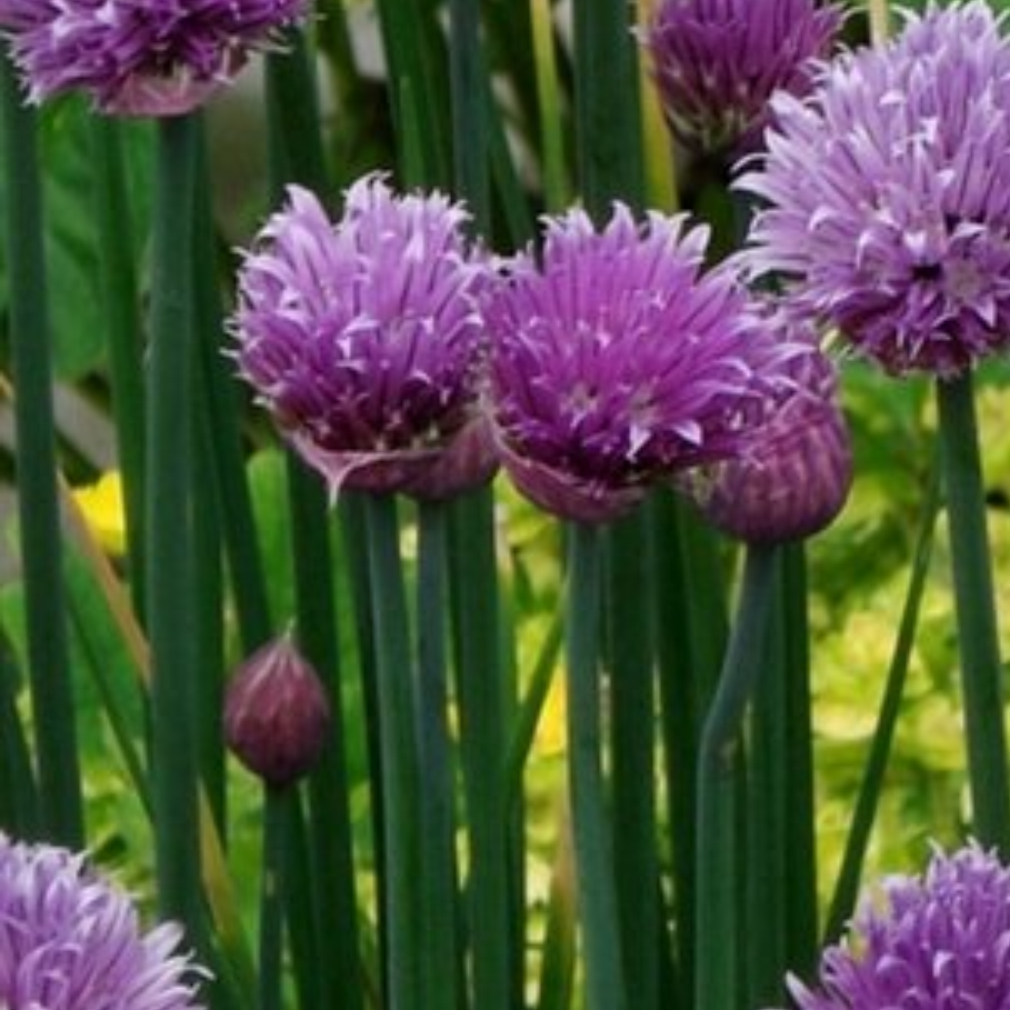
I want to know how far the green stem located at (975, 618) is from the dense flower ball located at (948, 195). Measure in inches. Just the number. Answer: 1.7
